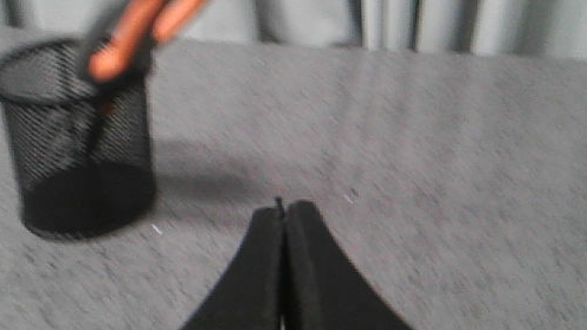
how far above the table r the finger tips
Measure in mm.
~145 mm

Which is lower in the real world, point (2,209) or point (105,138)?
point (2,209)

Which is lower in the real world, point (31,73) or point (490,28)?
point (490,28)

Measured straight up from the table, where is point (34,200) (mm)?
~25 mm

